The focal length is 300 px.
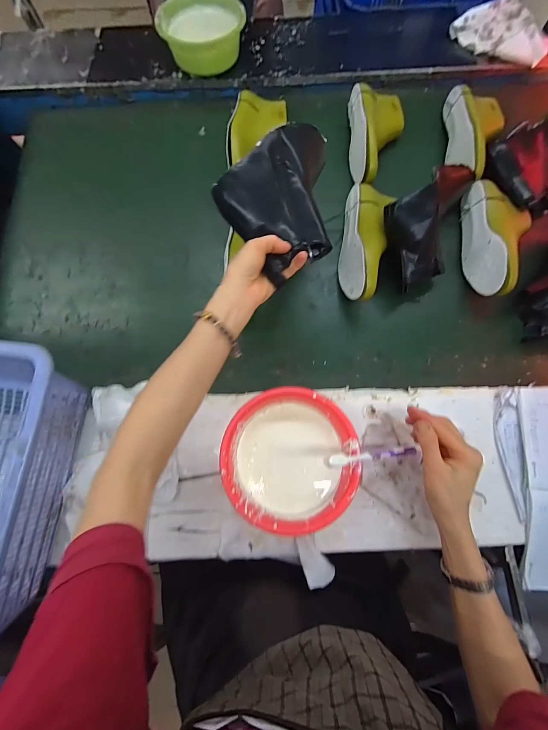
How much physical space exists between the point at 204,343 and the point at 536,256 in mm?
700

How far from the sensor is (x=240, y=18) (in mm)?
648

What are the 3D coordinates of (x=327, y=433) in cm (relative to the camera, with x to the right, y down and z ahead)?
(8.3, 10.7, 46.1)

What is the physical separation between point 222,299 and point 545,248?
67.1cm

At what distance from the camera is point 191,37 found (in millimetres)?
643

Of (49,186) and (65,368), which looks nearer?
(65,368)

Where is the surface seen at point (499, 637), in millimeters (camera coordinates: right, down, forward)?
(253, 306, 332)

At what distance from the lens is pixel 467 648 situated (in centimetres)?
34.8

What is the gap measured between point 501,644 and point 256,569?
1.043ft

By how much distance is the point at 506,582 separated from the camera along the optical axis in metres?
0.46

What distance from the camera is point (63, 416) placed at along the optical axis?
0.43 m

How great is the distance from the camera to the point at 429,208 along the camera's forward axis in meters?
0.48

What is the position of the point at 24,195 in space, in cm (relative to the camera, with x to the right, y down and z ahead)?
(-54.6, -37.1, 65.1)

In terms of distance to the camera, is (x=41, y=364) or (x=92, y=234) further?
(x=92, y=234)

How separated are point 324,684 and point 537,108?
3.806 ft

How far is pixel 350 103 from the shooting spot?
26.26 inches

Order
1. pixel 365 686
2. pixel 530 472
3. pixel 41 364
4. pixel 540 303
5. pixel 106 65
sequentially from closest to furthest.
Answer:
pixel 365 686, pixel 41 364, pixel 530 472, pixel 540 303, pixel 106 65

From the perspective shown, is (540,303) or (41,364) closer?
(41,364)

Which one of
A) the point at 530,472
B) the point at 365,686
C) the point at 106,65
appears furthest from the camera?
the point at 106,65

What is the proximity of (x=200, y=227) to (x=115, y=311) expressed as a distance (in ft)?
1.18

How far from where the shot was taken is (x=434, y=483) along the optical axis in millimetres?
373

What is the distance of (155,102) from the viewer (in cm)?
70.8

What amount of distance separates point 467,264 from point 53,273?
32.92 inches
